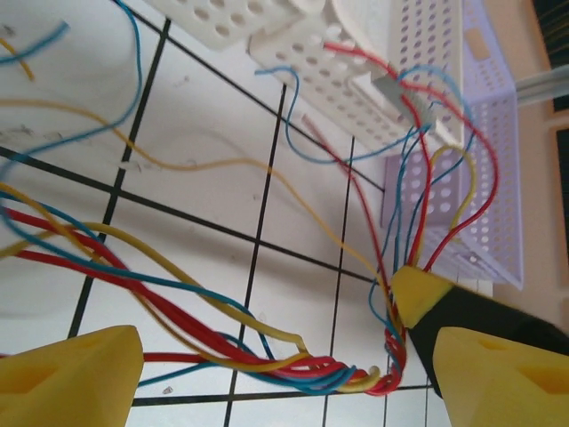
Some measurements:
need to line the fingers up with the lilac perforated plastic basket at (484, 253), which way, left or right? -> Right.
Along the approach direction, how far is the lilac perforated plastic basket past the fingertips? (in m) -> 0.233 m.
